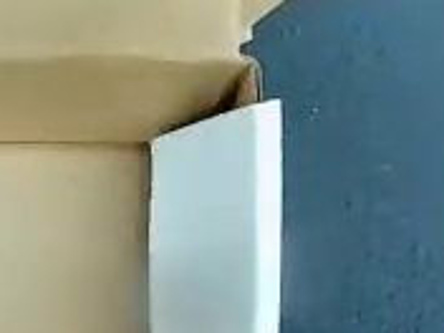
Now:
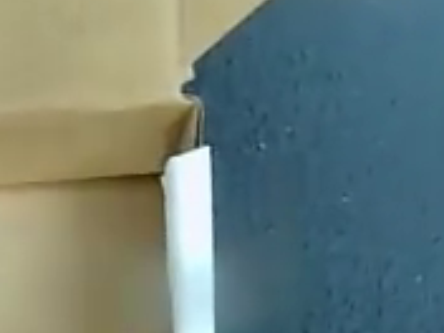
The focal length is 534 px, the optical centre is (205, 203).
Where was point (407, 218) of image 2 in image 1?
[435, 210]
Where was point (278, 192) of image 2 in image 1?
[314, 175]
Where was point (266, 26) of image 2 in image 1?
[309, 18]
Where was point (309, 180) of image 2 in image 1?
[343, 166]
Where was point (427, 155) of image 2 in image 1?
out of view
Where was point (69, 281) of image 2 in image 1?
[105, 247]
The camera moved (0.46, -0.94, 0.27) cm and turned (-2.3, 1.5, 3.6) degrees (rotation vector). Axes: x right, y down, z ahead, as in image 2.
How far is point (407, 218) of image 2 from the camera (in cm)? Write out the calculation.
Match in image 1: (435, 210)
Lens distortion: too large to triangulate
Estimated depth ≈ 11.2 cm
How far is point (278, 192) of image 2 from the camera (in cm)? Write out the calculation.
Match in image 1: (314, 175)
Lens distortion: small
With the camera's turn undone = (314, 175) rotated by (2.3, -1.5, -3.6) degrees = (297, 147)
Shift in y = 147 - 192 = -45 px
Pixels from centre = 147 - 203 = -56 px
Depth = (focal length × move down - pixels from centre × move ahead) / shift = (534 × (-0.94) - (-56) × 0.27) / (-45) = (-501.96 - (-15.12)) / (-45) = -486.84 / (-45) = 10.8 cm
